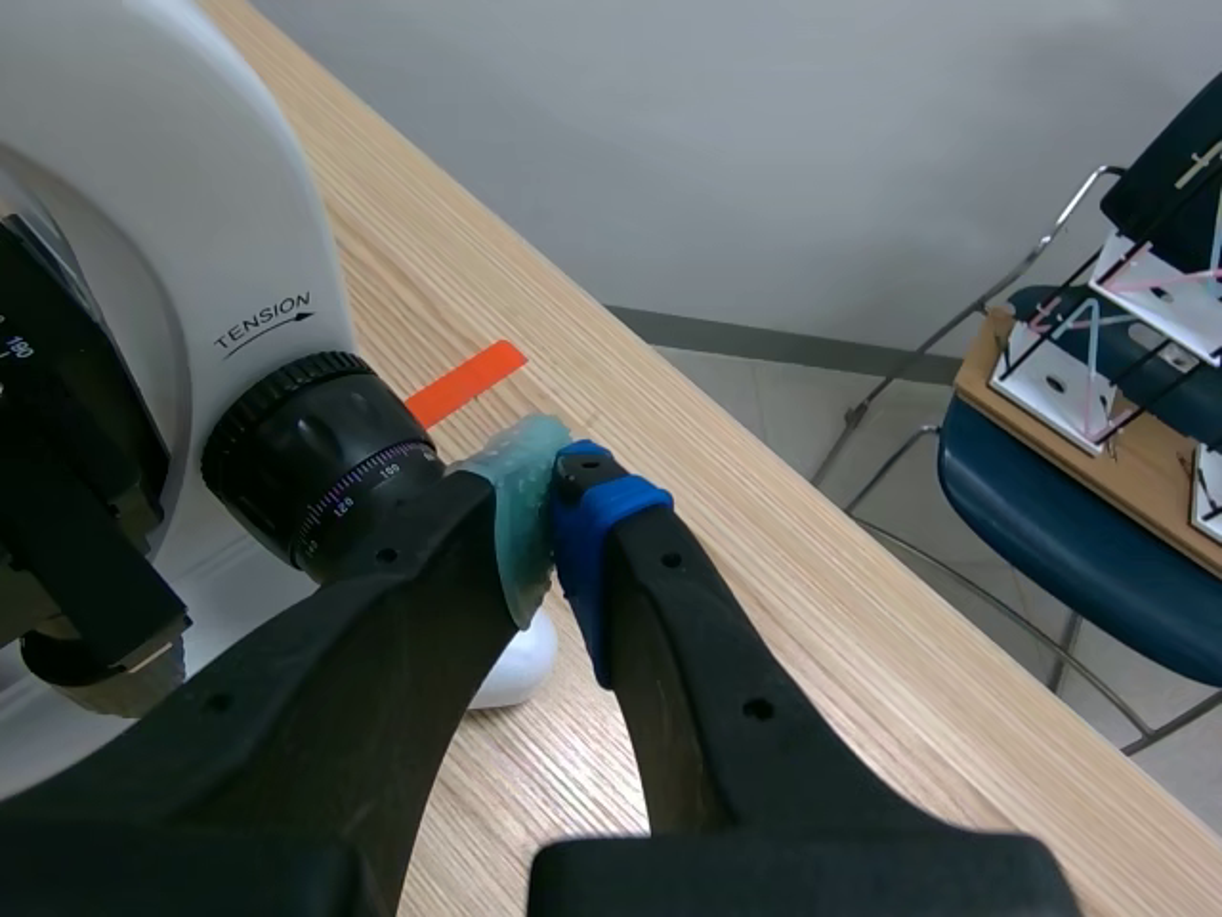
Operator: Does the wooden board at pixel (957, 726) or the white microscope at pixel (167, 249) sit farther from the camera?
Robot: the wooden board
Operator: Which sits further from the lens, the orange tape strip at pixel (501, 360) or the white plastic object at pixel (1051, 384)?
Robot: the white plastic object
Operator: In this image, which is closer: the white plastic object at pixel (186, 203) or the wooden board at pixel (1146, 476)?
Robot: the white plastic object
